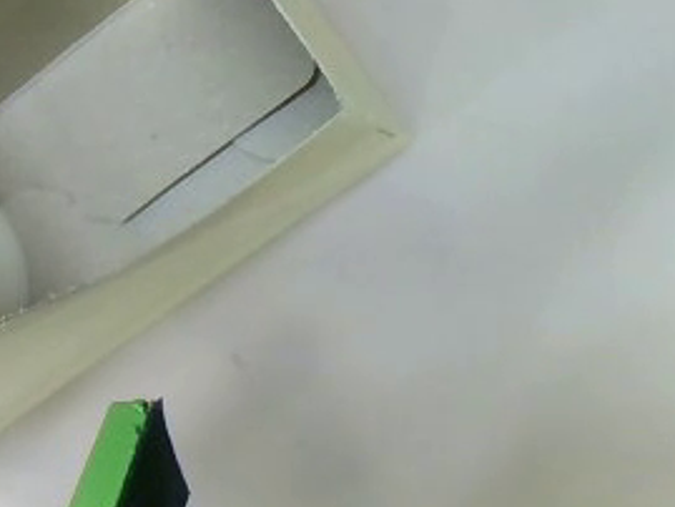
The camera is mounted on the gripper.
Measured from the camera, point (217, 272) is 24.1 cm away.
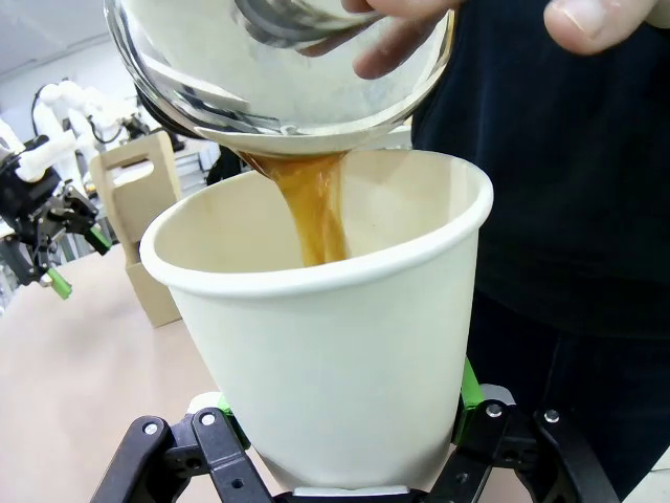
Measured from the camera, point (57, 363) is 39.9 cm away.
